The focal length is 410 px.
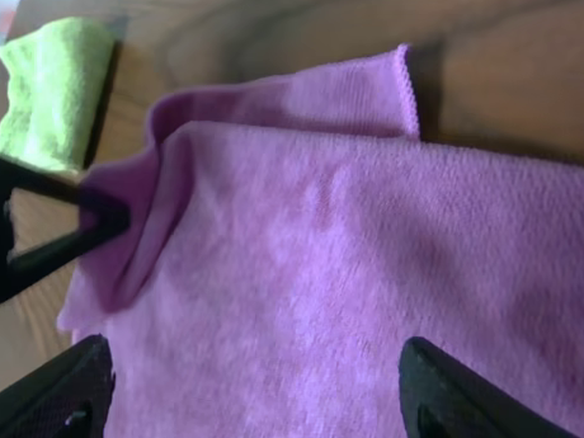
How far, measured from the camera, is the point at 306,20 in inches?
8.34

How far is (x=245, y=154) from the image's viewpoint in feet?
0.642

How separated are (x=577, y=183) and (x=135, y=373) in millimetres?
226

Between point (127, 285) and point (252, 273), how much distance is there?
0.290 feet

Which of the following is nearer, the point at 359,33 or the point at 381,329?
the point at 381,329

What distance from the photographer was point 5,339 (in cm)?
35.9

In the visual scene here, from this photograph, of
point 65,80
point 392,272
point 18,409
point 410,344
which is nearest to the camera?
point 18,409

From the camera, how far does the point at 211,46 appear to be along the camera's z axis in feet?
0.847

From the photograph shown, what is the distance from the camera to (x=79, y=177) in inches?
12.64

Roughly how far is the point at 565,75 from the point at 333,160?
3.09 inches

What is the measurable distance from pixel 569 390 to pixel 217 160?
0.533ft

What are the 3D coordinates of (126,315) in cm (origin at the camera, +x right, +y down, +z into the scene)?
(-10.3, 6.0, 24.6)

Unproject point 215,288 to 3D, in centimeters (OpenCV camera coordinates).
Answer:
(-3.9, 3.5, 20.5)

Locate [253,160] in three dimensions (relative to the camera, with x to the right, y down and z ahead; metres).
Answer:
(-0.019, -0.027, 0.193)

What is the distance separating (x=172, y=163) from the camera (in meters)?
0.220

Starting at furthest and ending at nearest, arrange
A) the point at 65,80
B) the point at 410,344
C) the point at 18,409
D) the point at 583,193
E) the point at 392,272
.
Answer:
the point at 65,80 > the point at 392,272 > the point at 583,193 > the point at 410,344 > the point at 18,409

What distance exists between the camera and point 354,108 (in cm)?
18.0

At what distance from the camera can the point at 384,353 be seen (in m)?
0.146

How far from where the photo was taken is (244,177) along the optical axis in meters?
0.196

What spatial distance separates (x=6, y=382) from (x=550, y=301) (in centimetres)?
40.7

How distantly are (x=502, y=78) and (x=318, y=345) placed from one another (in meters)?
0.117

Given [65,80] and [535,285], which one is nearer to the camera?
[535,285]
